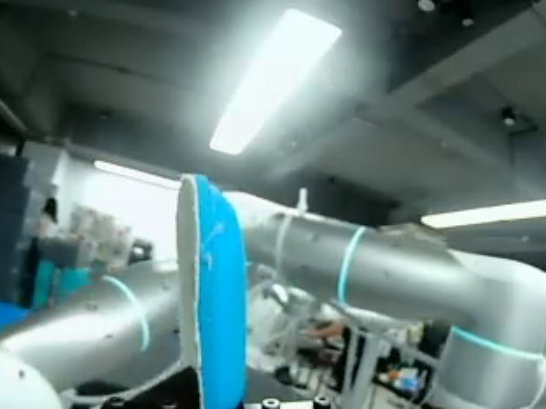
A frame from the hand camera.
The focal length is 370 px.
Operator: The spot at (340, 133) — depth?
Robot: around 328.6 centimeters
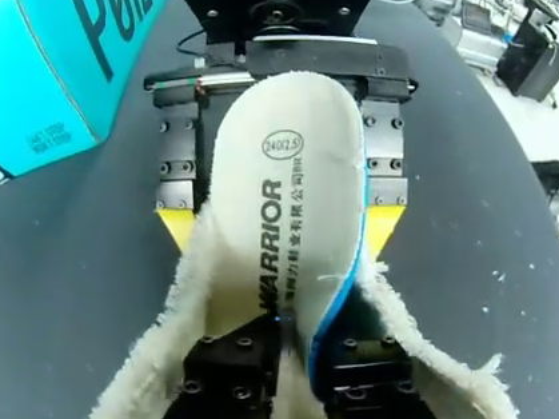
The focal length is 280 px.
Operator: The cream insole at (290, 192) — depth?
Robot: around 10.7 centimeters
